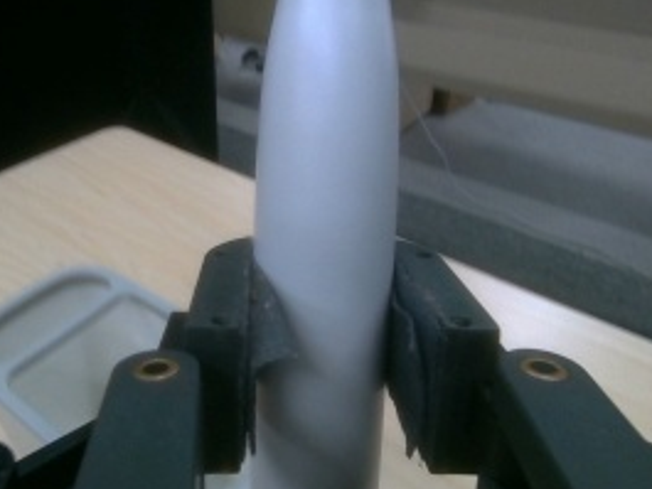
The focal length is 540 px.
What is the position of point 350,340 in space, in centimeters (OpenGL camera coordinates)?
(0.4, -1.6, -8.8)

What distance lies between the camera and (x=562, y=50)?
1.465 metres

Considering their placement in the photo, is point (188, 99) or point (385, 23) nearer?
point (385, 23)

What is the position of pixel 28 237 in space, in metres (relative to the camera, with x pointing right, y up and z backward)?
(-0.261, 0.007, -0.443)

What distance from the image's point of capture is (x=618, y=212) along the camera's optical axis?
182.2cm

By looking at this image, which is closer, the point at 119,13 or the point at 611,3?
the point at 119,13

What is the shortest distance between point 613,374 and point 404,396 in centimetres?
34.4

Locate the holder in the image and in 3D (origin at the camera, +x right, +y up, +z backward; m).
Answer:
(70, 345), at (-0.114, -0.045, -0.227)

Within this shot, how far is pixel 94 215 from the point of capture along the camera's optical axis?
475mm

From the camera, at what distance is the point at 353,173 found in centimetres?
8.6

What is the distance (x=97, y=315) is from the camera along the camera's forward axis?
0.770ft

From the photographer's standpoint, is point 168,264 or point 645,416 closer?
point 645,416

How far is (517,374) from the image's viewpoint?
0.070 meters

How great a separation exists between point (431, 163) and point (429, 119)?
38.2cm

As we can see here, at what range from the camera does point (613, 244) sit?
1687 mm

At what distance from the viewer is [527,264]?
1711 mm

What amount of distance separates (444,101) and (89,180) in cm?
207.5

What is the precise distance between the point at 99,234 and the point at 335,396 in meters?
0.415
